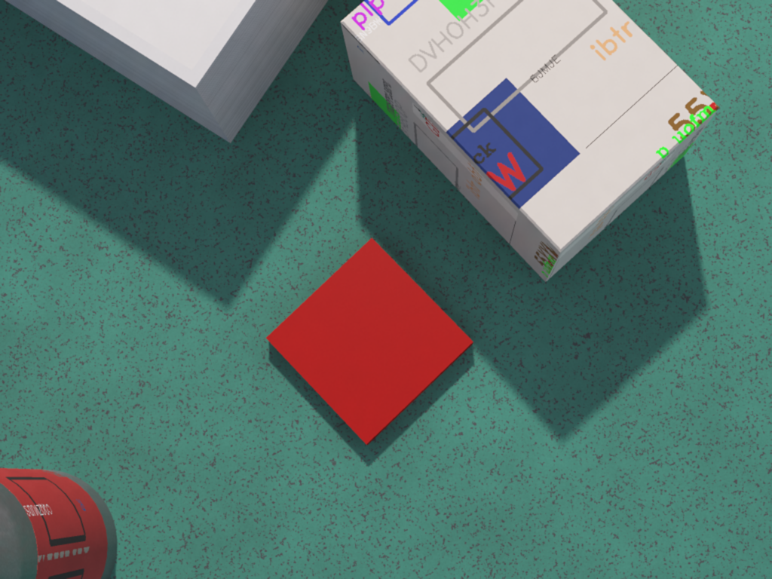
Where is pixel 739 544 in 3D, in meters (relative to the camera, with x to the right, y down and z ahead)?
(0.139, 0.100, 0.490)

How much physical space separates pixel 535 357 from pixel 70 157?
0.695ft

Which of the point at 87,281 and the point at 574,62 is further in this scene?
the point at 87,281

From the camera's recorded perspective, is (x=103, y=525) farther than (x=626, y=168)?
Yes

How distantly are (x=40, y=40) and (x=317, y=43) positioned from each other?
0.119m

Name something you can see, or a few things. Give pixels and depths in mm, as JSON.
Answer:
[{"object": "box", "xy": [530, 108], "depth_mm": 451}]

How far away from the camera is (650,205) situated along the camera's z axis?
20.17 inches

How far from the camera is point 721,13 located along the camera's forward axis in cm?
52.3

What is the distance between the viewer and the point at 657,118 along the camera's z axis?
448 millimetres

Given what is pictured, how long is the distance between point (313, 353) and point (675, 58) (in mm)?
194

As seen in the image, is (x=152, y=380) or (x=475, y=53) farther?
(x=152, y=380)

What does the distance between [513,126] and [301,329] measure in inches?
4.78

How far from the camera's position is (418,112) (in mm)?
466

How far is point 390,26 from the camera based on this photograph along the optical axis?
0.458 m

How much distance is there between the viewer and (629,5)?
526mm

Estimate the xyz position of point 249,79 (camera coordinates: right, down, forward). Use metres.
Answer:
(-0.054, -0.084, 0.500)

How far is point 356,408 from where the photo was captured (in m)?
0.496

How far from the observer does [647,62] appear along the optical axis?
45.2cm
